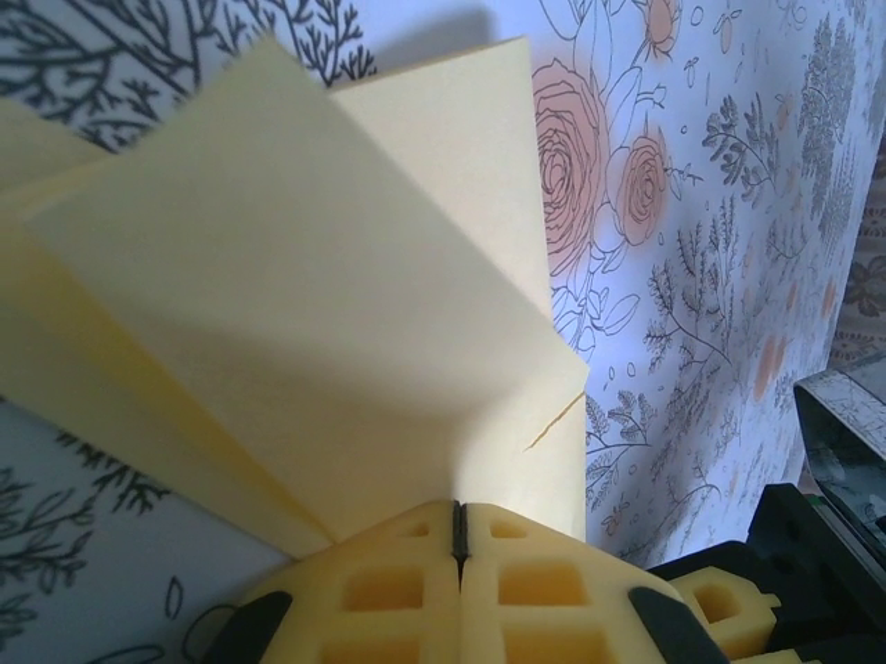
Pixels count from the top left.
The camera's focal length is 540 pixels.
**Question:** Sideways move to line up with the orange rose near (571, 116), please.
[A] right: 21mm [B] left: 21mm
**Answer:** A

**Question:** Is the orange rose near (571, 116) beyond where the jaws end up after a 80mm advance along their pointing direction?
[A] No [B] Yes
**Answer:** A

**Question:** How far vertically does the orange rose near (571, 116) sit from the gripper's forward line, in the gripper's own frame?
[A] up: 64mm [B] down: 64mm
**Answer:** A

